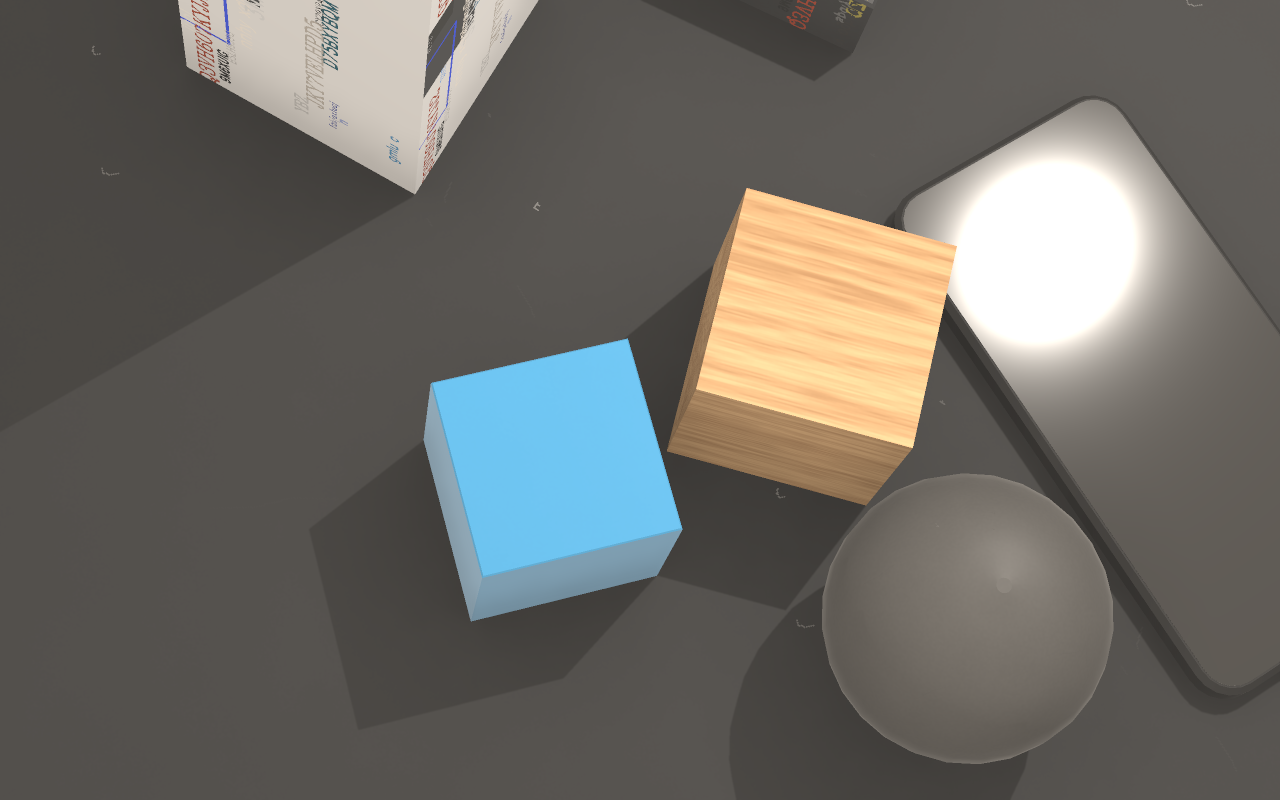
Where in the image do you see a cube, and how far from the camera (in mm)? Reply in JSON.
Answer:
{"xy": [813, 348], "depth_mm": 561}

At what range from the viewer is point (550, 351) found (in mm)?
607

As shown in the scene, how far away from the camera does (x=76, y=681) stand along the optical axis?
0.569m

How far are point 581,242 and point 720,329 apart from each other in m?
0.070

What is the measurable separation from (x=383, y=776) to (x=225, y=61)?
17.9 cm

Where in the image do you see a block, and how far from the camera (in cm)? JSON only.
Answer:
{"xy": [549, 478], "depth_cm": 54.9}

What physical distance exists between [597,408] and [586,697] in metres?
0.074

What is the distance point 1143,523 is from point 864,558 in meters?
0.092

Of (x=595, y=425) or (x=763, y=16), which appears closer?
(x=595, y=425)

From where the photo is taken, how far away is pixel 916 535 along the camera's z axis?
1.780 ft

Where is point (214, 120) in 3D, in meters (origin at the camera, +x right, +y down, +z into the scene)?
(-0.107, -0.070, 0.615)

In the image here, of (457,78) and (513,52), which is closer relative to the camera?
(457,78)

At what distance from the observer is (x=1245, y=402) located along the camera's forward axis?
61.7 centimetres

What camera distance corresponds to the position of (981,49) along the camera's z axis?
2.122ft

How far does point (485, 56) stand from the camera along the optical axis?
605 millimetres

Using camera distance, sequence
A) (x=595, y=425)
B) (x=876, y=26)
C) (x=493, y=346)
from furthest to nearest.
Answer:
1. (x=876, y=26)
2. (x=493, y=346)
3. (x=595, y=425)

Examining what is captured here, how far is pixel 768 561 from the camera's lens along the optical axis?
59.8 cm

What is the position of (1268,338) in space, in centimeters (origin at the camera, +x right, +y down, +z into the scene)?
(16.0, -1.6, 62.3)

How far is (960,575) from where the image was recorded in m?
0.534
